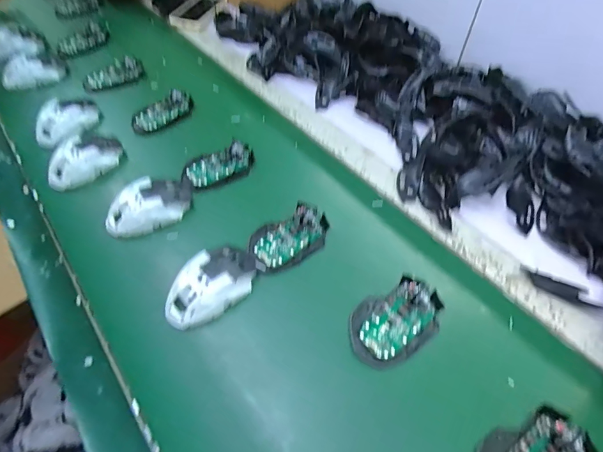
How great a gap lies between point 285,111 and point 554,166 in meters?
0.428

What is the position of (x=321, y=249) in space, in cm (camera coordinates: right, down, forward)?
(2.6, 3.1, 48.0)

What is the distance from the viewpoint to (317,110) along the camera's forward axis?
26.08 inches

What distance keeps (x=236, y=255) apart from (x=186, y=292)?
0.246 feet

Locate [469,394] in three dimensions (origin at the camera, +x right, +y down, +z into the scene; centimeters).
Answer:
(18.0, 18.2, 39.7)

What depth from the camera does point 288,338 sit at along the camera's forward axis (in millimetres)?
409

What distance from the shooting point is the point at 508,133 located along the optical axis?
544mm

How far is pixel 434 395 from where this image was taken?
1.310ft

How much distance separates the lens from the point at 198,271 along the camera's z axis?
419 millimetres

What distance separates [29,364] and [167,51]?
28.15 inches

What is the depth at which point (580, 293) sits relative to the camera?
44.2 centimetres

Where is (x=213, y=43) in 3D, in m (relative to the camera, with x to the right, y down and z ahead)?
(-0.196, -0.405, 0.808)

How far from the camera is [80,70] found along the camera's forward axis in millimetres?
739

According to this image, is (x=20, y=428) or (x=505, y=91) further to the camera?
(x=20, y=428)

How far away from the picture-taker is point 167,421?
0.374 meters

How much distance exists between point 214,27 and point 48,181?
0.520m

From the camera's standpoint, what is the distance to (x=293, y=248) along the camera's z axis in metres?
0.472

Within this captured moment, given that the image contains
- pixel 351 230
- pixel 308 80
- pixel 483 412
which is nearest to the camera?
pixel 483 412

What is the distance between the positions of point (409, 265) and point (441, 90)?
1.052 ft

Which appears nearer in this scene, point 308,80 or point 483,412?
point 483,412

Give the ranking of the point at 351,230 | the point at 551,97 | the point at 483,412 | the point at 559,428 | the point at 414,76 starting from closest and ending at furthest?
the point at 559,428
the point at 483,412
the point at 351,230
the point at 551,97
the point at 414,76

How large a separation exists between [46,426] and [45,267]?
1.288 ft

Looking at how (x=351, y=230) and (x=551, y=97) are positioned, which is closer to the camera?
(x=351, y=230)
